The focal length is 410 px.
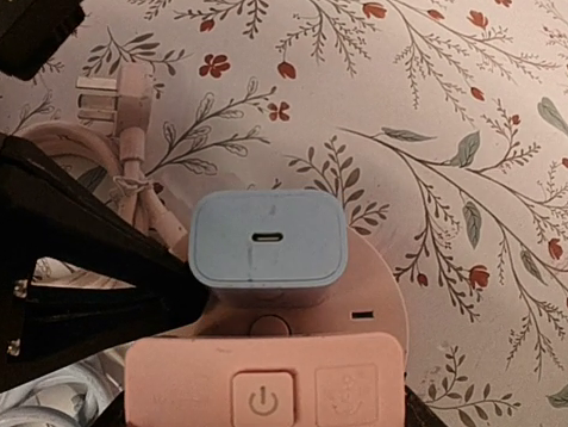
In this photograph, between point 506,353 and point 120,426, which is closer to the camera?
point 120,426

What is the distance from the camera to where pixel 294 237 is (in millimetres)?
106

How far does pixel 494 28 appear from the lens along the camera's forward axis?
228 mm

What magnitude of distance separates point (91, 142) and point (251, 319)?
12.0cm

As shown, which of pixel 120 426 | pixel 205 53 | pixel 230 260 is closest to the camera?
pixel 120 426

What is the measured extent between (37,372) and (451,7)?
0.29 m

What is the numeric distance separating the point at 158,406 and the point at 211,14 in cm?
21.4

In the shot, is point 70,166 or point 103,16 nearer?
point 70,166

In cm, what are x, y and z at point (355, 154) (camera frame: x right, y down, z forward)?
(3.5, -2.9, 19.5)

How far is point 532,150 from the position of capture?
0.20 m

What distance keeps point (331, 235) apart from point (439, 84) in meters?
0.15

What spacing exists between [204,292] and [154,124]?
104mm

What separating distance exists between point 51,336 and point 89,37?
0.615 feet

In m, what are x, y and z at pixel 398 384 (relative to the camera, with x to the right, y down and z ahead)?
(0.024, 0.035, 0.077)

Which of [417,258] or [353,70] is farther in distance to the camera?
[353,70]

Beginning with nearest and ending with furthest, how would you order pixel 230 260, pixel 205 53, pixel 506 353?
pixel 230 260 < pixel 506 353 < pixel 205 53

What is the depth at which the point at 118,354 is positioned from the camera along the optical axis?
0.16 metres

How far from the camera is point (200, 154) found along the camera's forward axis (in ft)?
0.63

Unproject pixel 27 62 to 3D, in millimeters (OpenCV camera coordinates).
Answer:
(-54, -32, 69)

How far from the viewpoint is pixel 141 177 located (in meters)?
0.18

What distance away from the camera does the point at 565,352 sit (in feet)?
0.56

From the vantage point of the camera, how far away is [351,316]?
139 mm

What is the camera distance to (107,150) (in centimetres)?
17.9
